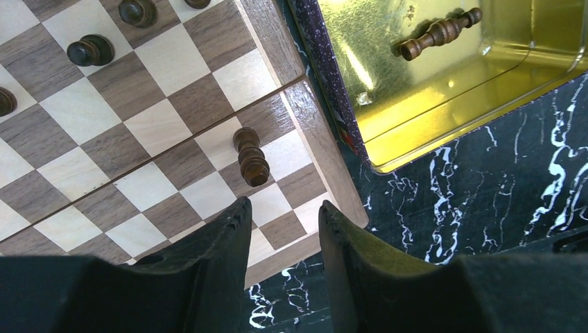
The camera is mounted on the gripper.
Of the two, the gold tin at [416, 91] and point [38, 173], which is closest to the camera?
(a) point [38, 173]
(b) the gold tin at [416, 91]
-> a
